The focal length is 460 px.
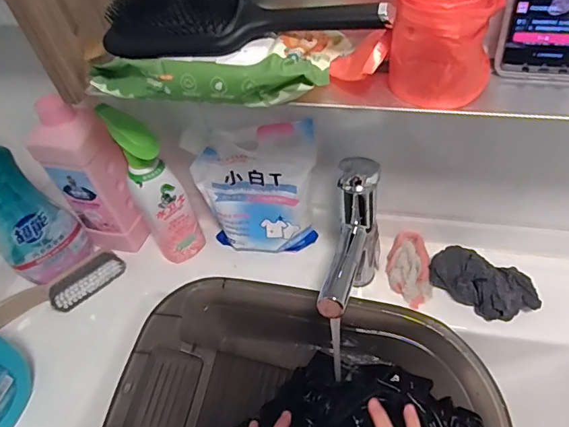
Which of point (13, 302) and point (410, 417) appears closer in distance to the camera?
point (410, 417)

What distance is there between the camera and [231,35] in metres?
0.410

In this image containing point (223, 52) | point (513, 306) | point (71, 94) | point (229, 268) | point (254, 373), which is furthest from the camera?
point (229, 268)

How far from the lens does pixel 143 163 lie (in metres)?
0.598

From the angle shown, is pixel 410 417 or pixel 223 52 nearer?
pixel 223 52

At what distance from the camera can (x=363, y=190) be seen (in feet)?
1.685

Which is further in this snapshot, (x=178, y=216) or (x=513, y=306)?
(x=178, y=216)

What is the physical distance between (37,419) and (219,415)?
0.222 meters

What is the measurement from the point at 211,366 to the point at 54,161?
33.3 cm

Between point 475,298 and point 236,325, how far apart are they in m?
0.347

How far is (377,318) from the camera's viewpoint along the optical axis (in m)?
0.621

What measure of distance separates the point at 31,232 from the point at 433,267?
0.530 meters

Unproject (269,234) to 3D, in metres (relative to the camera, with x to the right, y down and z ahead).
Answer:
(-0.020, 0.031, 0.659)

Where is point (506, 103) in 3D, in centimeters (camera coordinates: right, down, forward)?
(19.2, -9.4, 38.8)

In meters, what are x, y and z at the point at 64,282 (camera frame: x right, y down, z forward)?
(-0.307, 0.099, 0.666)

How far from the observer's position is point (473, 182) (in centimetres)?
63.5

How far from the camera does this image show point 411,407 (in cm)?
49.0

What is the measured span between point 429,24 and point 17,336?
27.33 inches

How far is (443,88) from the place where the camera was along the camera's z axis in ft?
1.226

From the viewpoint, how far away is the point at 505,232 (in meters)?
0.641

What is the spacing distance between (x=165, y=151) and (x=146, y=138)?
0.055m

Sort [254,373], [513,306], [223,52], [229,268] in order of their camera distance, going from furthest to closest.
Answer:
[229,268] > [254,373] > [513,306] > [223,52]

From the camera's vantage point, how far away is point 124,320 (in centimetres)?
65.7
